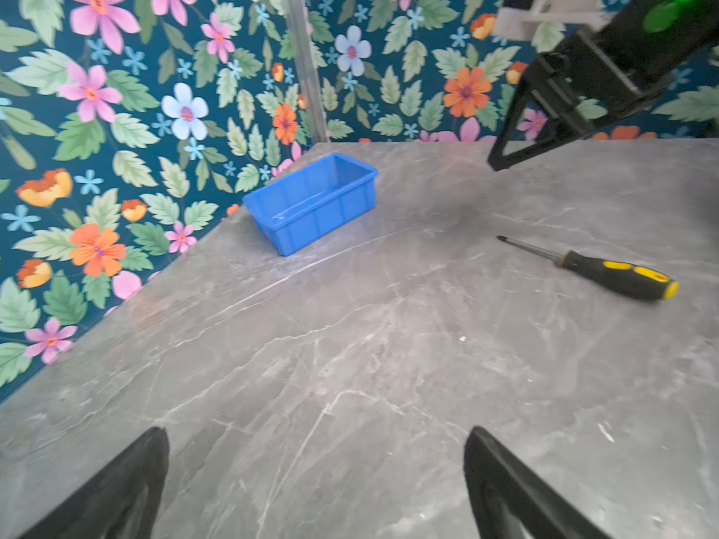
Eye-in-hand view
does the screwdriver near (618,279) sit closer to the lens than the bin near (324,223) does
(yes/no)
yes

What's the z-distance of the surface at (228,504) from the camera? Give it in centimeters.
23.1

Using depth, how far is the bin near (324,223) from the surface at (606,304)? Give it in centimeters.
34.7

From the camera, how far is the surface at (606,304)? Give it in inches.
12.9

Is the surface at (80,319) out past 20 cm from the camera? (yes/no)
yes

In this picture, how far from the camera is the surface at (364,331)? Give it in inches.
13.4

